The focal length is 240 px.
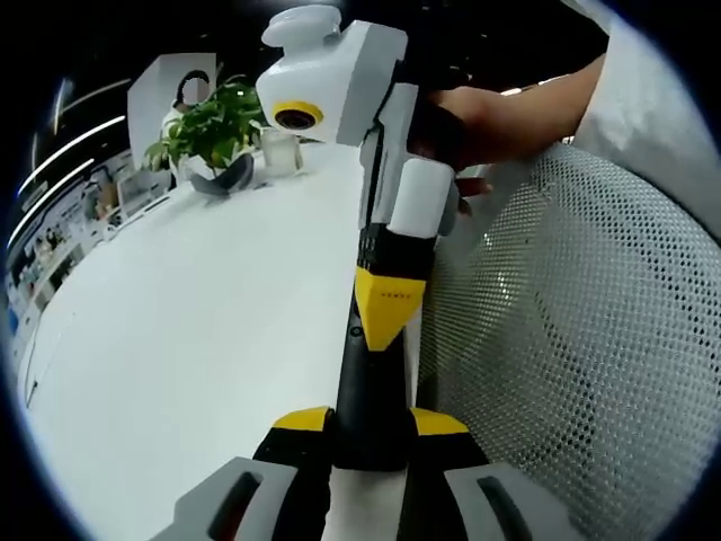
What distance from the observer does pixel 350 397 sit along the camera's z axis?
0.106 metres

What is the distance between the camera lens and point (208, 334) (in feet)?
0.557

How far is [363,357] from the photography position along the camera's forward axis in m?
0.122

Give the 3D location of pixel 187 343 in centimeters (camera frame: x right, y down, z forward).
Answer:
(-16.4, 4.7, 16.0)

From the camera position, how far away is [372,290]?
104mm

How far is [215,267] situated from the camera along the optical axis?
243 millimetres

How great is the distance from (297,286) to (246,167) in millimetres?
468

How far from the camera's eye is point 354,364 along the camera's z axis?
12.0cm

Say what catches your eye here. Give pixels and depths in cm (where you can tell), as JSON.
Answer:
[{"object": "glass cup", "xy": [279, 150]}, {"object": "slim black remote control", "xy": [367, 389], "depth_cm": 10.8}, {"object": "white mesh chair", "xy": [587, 338]}, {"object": "potted plant", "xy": [213, 135], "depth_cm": 39.8}, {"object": "white table", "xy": [192, 327], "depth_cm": 17.4}]

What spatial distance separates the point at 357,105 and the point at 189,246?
0.348m

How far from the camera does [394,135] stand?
0.079 m

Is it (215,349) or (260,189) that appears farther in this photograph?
(260,189)

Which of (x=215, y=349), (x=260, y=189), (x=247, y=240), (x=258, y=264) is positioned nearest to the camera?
(x=215, y=349)

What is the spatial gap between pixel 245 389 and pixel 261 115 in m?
0.645

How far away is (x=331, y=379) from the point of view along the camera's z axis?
146mm

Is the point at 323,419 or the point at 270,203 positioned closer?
the point at 323,419

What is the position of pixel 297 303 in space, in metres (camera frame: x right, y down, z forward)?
(-0.065, 0.012, 0.199)

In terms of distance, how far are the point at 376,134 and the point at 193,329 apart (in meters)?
0.216
